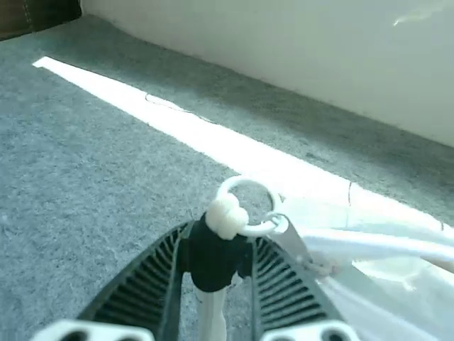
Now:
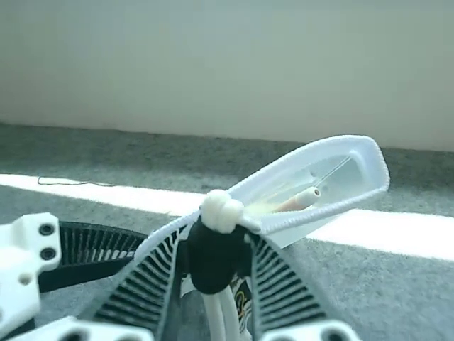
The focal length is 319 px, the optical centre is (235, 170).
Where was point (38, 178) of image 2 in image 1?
[146, 94]
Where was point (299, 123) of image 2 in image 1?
[444, 117]
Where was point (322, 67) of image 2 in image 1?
out of view
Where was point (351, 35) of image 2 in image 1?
out of view
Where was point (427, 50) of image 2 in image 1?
out of view
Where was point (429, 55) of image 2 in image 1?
out of view
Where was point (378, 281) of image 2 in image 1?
out of view
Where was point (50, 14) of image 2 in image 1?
out of view
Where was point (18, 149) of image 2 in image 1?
[134, 61]
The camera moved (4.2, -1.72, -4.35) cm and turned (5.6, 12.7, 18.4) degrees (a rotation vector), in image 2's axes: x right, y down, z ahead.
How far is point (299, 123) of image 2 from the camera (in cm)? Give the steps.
In image 1: (444, 117)
Lens distortion: small
With the camera's turn undone = (444, 117) rotated by (-5.6, -12.7, -18.4) degrees = (334, 107)
Disparity in x = 334 - 299 = 35 px
Pixels from centre = 334 - 235 = 99 px
Depth = (focal length * move right - pixels from centre * move ahead) / disparity = (319 * 4.2 - 99 * (-4.35)) / 35 = (1339.8 - (-430.65)) / 35 = 1770.45 / 35 = 50.6 cm
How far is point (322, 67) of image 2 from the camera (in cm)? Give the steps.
In image 1: out of view, so can't triangulate
Estimated depth: about 44.7 cm
